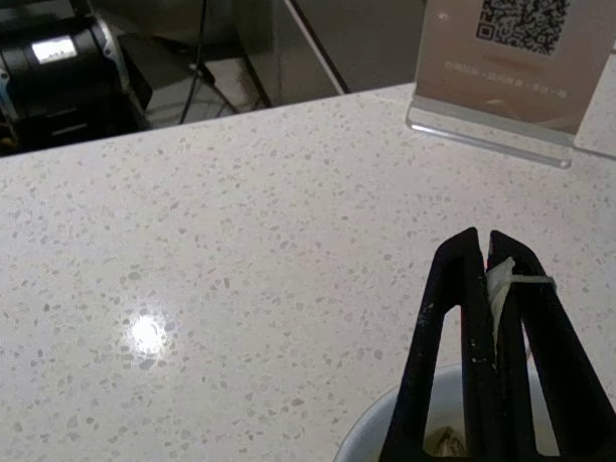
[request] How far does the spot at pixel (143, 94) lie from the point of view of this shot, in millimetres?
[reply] The camera is 1261mm from the spot at pixel (143, 94).
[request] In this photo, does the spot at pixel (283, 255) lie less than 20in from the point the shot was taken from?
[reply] Yes.
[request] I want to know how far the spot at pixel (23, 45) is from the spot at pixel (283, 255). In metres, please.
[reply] Roughly 0.807m.
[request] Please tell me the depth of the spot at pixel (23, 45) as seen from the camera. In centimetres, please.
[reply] 99.0cm, roughly.
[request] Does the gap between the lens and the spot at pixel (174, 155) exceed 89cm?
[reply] No.
